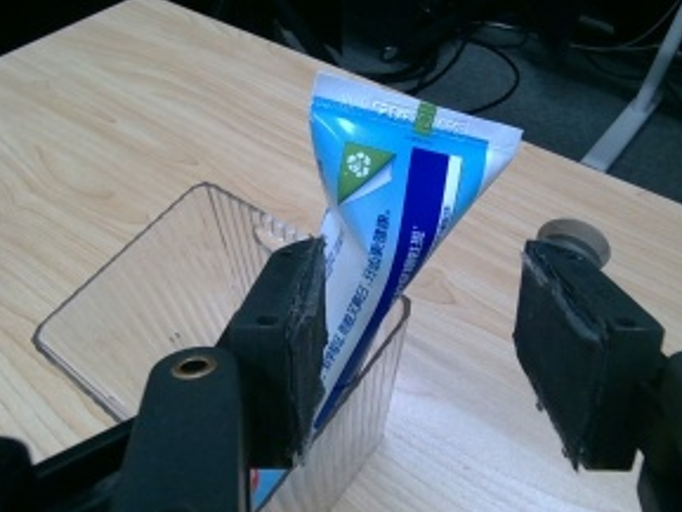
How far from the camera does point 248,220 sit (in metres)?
0.218

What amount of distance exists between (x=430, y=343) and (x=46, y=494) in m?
0.252

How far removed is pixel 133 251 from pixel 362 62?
1482 millimetres

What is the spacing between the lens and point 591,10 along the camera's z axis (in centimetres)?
167.0

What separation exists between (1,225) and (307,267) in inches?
14.42

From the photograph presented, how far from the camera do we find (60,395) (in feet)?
0.958

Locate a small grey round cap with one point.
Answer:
[574, 237]

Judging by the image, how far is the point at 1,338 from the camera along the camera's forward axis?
317 mm

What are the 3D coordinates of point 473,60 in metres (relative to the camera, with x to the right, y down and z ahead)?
(0.425, -0.627, 1.622)

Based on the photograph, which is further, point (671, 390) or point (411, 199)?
point (411, 199)

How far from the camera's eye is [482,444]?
0.847ft

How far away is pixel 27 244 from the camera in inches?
14.36

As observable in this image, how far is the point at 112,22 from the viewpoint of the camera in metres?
0.563

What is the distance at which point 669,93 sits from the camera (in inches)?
59.15

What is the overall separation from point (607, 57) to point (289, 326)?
74.31 inches

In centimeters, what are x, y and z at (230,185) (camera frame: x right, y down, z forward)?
(-8.2, -5.3, 39.3)

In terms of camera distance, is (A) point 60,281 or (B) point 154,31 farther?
(B) point 154,31

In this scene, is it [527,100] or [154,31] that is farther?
[527,100]
